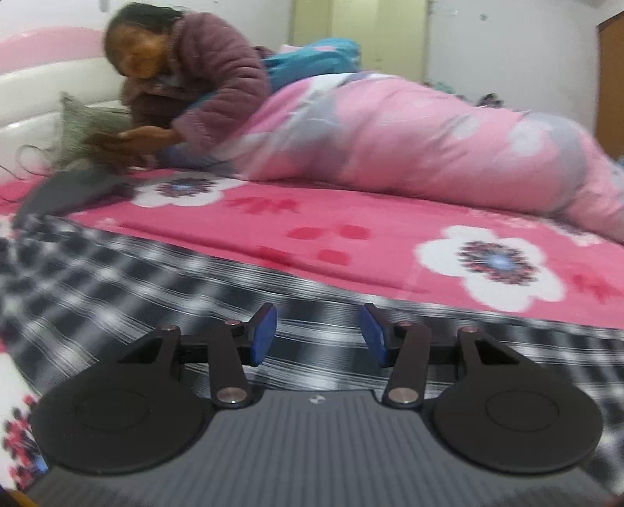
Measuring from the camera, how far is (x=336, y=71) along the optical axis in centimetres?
67.6

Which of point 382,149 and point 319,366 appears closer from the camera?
point 319,366

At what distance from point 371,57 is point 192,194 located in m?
1.852

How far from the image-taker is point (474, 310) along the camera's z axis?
24.8 centimetres

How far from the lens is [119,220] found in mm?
411

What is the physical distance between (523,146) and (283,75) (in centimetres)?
58.3

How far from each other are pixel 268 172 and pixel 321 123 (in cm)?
15.9

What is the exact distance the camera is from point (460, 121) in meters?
0.512

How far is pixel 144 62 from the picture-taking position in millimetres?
520

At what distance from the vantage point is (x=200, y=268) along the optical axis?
0.285 metres

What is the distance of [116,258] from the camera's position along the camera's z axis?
0.927 feet

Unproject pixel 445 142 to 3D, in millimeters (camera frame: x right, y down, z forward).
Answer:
(250, -210, 505)

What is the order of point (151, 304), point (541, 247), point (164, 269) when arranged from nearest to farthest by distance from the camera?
point (151, 304), point (164, 269), point (541, 247)

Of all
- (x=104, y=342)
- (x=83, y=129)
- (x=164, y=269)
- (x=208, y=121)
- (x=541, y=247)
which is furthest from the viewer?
(x=83, y=129)

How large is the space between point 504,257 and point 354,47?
771mm

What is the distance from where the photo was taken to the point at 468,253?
0.380 m

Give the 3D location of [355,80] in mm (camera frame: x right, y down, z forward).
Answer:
(85, -386, 582)

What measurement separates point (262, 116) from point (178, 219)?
0.311 meters

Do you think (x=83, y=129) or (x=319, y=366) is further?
(x=83, y=129)

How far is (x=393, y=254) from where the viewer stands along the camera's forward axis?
0.372 metres

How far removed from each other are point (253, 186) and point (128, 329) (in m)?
0.466

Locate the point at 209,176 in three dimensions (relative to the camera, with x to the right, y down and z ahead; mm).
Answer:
(-269, -181, 673)

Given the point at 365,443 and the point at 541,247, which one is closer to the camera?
the point at 365,443
